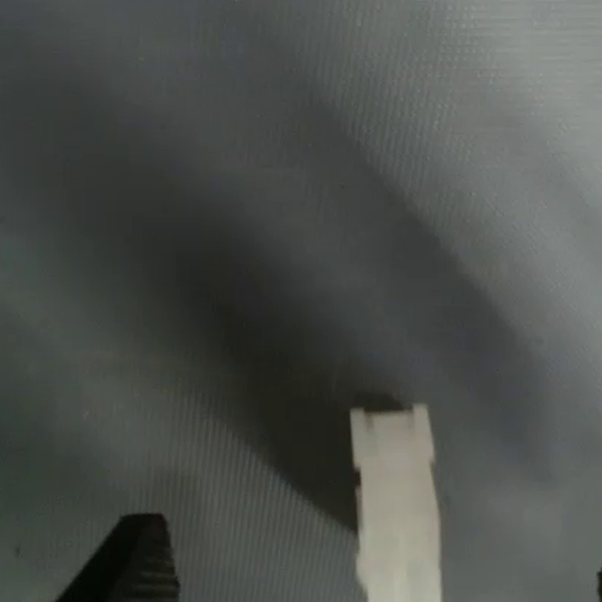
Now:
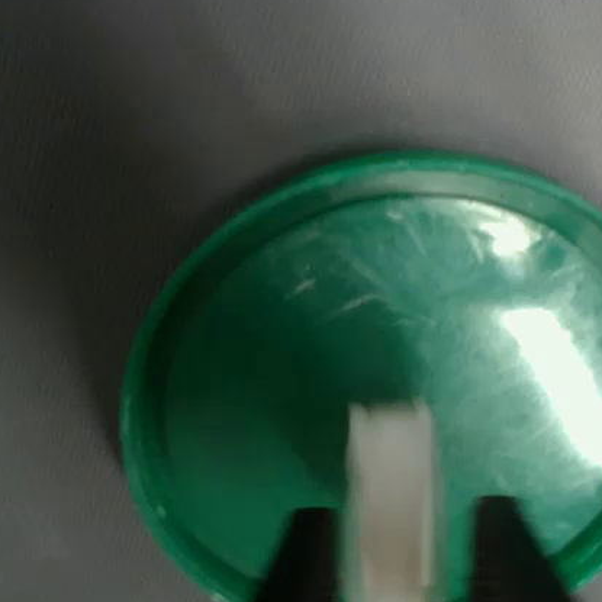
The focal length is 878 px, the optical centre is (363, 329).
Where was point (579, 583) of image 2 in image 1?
on the gripper
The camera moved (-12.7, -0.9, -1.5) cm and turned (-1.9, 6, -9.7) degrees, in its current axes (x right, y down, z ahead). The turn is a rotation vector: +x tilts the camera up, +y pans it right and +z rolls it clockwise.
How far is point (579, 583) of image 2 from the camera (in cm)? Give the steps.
In image 1: it moves with the camera, so can't triangulate
Estimated depth: about 9.7 cm
